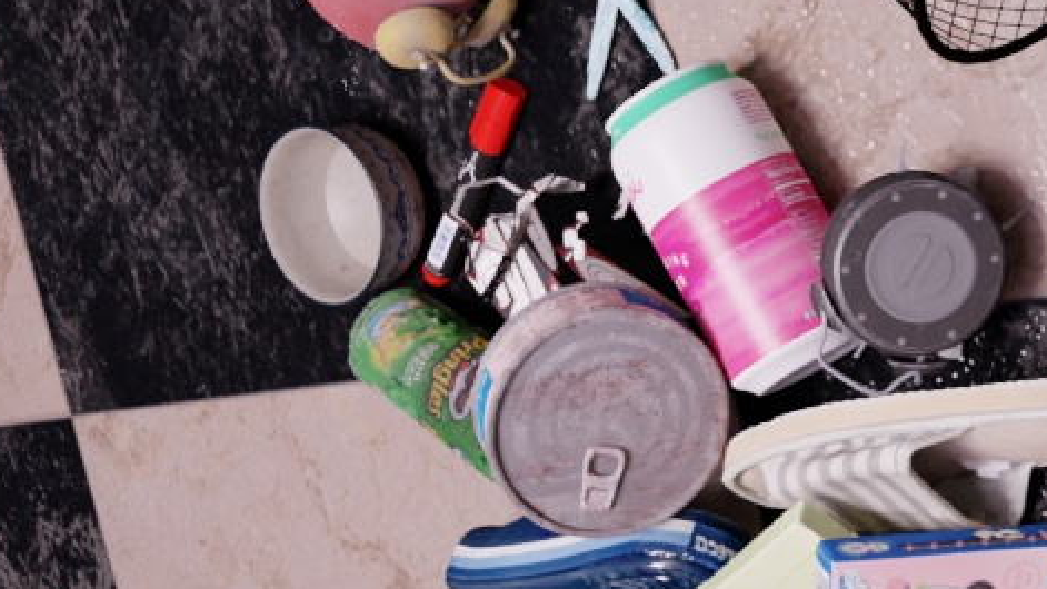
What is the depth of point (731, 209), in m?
1.036
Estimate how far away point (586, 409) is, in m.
1.053
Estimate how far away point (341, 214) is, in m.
1.265
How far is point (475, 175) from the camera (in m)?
1.238
